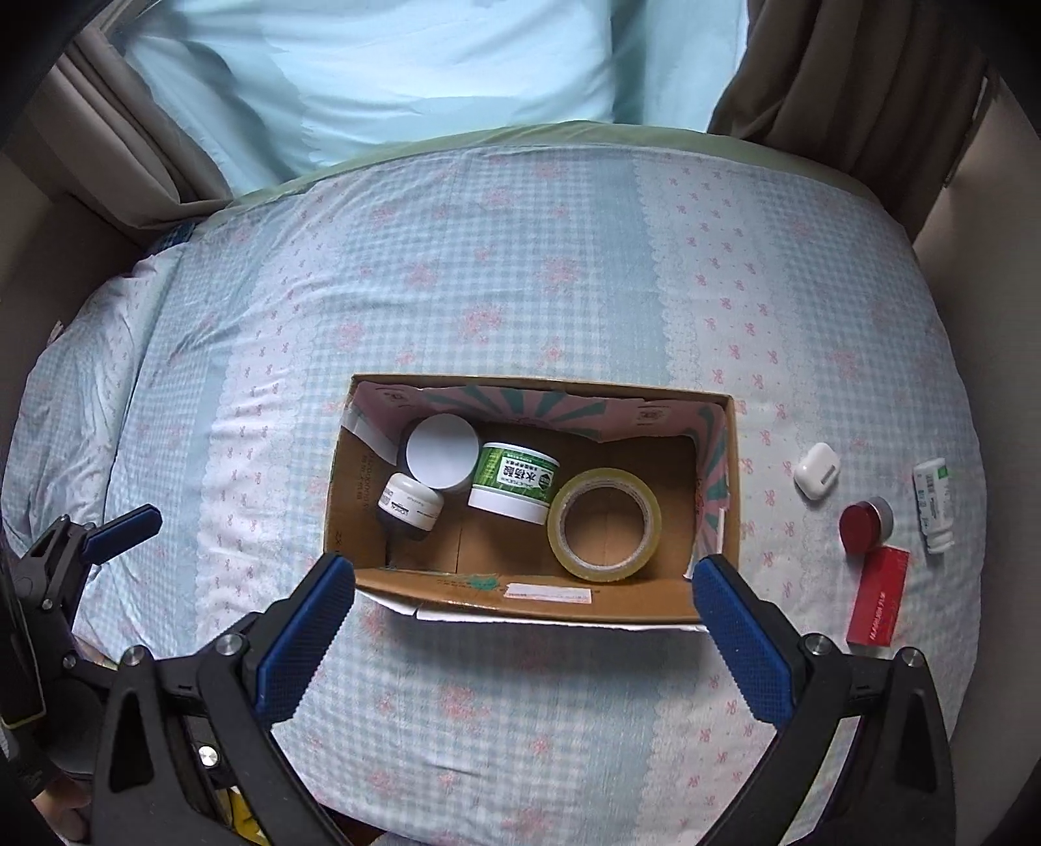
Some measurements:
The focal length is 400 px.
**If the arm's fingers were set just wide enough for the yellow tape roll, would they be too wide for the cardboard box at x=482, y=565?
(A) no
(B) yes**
A

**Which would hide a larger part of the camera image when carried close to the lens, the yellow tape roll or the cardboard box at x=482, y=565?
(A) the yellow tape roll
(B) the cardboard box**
B

